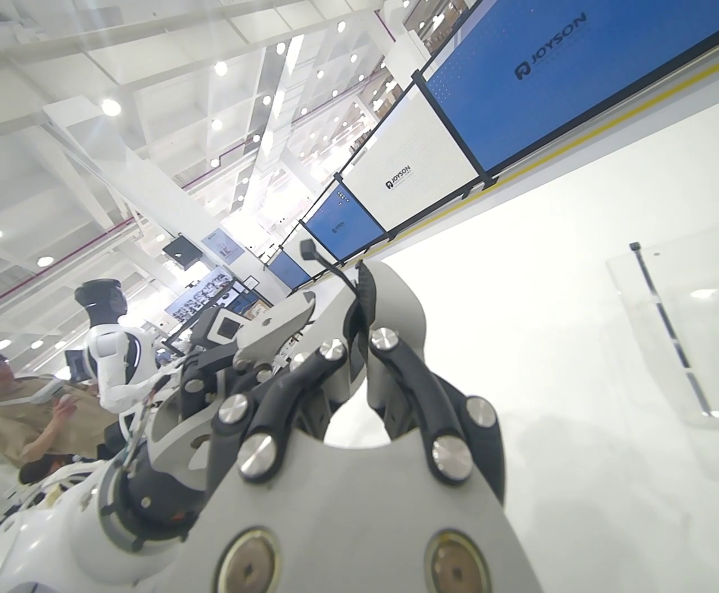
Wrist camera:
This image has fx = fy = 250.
**How far away from the viewer does point (341, 185) sit (m)?**
approx. 2.8 meters

**Is it the case that point (146, 319) lies farther from the camera than point (500, 329)?**
yep

**Point (381, 166) is how far from the camera (m)?**
approx. 2.4 meters

**dist point (341, 185) to point (500, 329) (m)?**
approx. 2.8 meters

**At what distance from the camera does point (272, 107) appear (m)?**
approx. 4.9 meters

**does point (226, 73) exceed 3 meters in distance from the camera**
yep

**If I'm looking through this camera, how far away is point (319, 175) (m)?**
approx. 5.7 meters

